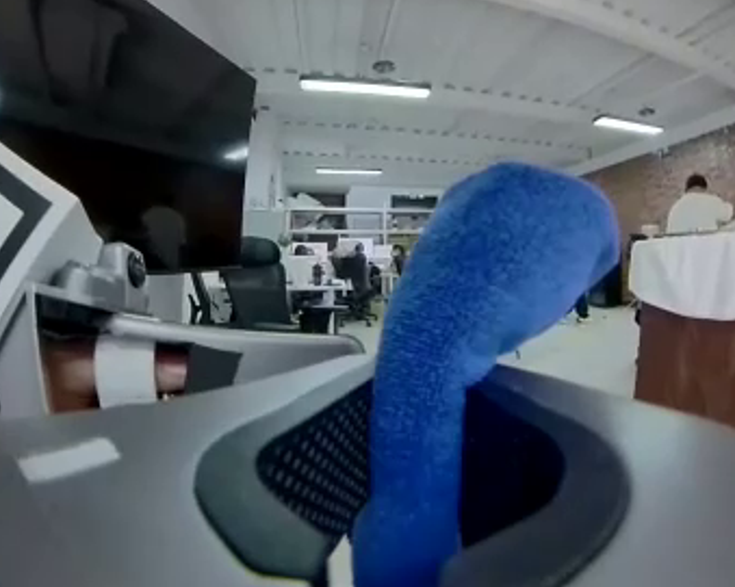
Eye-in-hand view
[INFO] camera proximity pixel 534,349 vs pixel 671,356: Pixel 671,356.
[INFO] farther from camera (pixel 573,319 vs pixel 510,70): Pixel 573,319.
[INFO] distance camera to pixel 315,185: 15.2 feet.
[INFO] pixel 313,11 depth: 6.2 feet.
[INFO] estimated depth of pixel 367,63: 8.5 feet.
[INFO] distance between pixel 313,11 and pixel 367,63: 2.8 feet.
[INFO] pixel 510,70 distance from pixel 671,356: 9.7 feet.
